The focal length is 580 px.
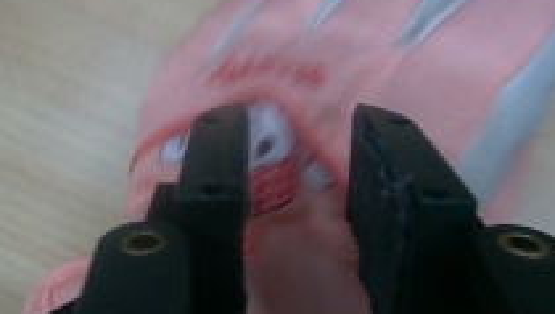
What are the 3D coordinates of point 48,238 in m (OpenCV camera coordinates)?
(-0.080, 0.029, 0.197)

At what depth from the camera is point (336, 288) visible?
0.323ft

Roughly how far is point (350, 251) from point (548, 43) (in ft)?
0.206

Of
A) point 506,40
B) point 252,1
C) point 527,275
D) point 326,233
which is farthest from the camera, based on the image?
point 252,1

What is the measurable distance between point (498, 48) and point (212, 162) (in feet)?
0.228

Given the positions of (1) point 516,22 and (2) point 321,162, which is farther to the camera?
(1) point 516,22

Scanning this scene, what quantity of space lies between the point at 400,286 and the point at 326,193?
0.089 feet

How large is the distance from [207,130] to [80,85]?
5.78 inches

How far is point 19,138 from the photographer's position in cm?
21.2

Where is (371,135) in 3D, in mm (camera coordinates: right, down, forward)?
(14, -3, 91)

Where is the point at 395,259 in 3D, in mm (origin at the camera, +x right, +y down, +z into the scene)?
(15, 14, 78)

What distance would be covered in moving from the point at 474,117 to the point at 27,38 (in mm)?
189

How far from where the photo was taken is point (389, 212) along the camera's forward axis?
0.080 meters

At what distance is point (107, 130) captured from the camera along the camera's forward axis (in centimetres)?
21.5

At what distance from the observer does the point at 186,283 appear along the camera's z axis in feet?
0.209

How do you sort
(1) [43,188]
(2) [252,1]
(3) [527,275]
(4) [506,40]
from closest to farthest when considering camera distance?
(3) [527,275] < (4) [506,40] < (2) [252,1] < (1) [43,188]

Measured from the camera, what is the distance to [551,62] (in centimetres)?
12.2

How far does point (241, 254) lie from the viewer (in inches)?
3.10

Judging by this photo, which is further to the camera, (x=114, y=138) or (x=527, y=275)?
(x=114, y=138)

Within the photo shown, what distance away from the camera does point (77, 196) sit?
204 mm

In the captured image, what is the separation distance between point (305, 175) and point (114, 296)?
4.9 cm

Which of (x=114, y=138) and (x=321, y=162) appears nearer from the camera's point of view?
(x=321, y=162)

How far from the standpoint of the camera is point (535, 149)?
21.5 centimetres
